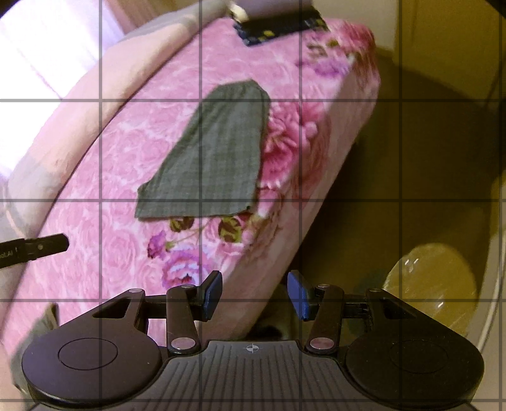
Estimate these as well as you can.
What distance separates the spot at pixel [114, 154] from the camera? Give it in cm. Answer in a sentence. The distance between the lens and the spot at pixel [114, 154] is 65.5 centimetres.
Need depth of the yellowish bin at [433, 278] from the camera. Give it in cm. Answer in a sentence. The yellowish bin at [433, 278] is at a depth of 40.3 centimetres.
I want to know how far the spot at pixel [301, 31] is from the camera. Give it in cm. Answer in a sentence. Judging by eye, the spot at pixel [301, 31] is 65.6 centimetres from the camera.
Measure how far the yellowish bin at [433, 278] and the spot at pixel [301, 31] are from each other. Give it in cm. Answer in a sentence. The straight-line distance between the yellowish bin at [433, 278] and the spot at pixel [301, 31] is 89.8 centimetres.
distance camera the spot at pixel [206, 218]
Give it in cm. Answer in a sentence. Relative to the camera, the spot at pixel [206, 218] sits at a depth of 45.0 centimetres.
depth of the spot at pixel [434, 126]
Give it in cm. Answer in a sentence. The range from the camera to the spot at pixel [434, 126] is 98.3 centimetres.
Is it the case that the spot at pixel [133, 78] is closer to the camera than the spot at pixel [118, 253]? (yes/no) No.
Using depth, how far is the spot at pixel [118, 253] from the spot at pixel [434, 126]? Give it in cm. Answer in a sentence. From the spot at pixel [118, 253] to the spot at pixel [434, 126] it is 158.5 centimetres.
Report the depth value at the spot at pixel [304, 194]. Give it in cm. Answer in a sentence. The camera is separated from the spot at pixel [304, 194] by 54.3 centimetres.
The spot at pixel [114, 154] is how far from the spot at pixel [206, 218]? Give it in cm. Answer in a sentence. The direct distance between the spot at pixel [206, 218] and the spot at pixel [114, 154] works out to 46.0 centimetres.
